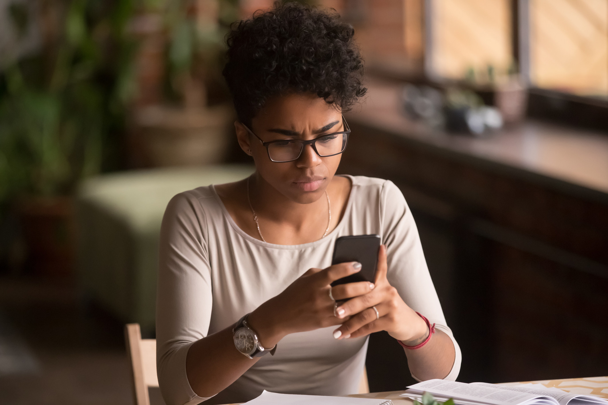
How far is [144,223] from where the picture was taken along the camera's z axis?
5560 mm

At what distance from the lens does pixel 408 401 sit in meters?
2.07

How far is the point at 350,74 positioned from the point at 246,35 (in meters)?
0.19

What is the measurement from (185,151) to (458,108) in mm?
2651

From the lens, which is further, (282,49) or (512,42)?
(512,42)

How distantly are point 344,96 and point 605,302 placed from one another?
174 centimetres

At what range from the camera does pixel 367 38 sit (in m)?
7.78

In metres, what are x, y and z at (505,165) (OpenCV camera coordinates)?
(0.64, -0.12, 4.31)

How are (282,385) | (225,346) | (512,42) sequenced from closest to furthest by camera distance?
(225,346), (282,385), (512,42)

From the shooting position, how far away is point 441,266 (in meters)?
4.89

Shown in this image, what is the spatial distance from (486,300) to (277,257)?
7.54 ft

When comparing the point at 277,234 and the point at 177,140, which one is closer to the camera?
the point at 277,234

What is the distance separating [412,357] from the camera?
2.32 m

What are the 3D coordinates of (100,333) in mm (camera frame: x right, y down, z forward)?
(-915, 592, 6162)

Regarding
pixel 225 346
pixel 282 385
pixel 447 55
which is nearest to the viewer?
pixel 225 346

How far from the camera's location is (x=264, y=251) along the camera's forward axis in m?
2.57

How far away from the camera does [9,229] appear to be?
7757 millimetres

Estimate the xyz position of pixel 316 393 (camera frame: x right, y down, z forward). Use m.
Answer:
(0.02, 0.36, 2.60)

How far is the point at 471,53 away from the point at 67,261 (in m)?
2.57

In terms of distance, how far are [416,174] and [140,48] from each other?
2491mm

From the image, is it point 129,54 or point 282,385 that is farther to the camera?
point 129,54

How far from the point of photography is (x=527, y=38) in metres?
5.71

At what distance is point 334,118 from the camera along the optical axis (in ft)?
7.59
